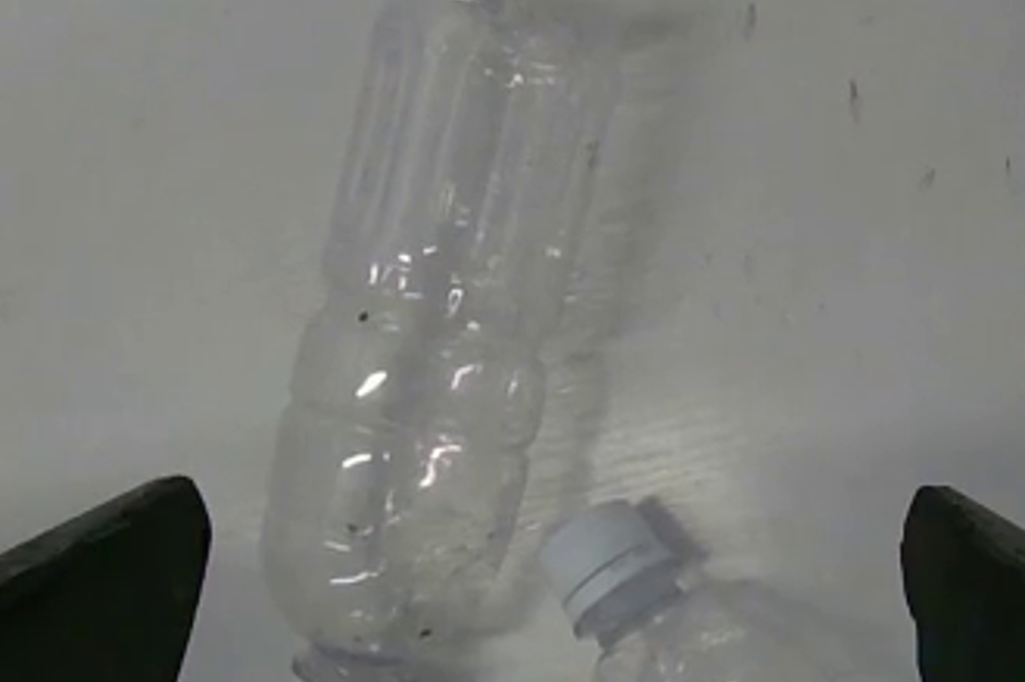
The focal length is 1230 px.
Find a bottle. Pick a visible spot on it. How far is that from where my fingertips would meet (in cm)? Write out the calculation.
Where the fingertips would meet: pixel (546, 515), depth ≈ 14.9 cm
Bottle: pixel (487, 101), depth ≈ 31.7 cm
Forward = object depth − fingertip depth = 31.7 − 14.9 = 16.8 cm
Right of the fingertips ≈ -2.2 cm
Down from the fingertips ≈ -8.6 cm
Straight-line distance = √(forward² + right² + down²) = √(16.8² + (-2.2)² + (-8.6)²) = 19.0 cm
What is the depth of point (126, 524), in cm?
13.0
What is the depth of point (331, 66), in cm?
36.3
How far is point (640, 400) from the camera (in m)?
0.332
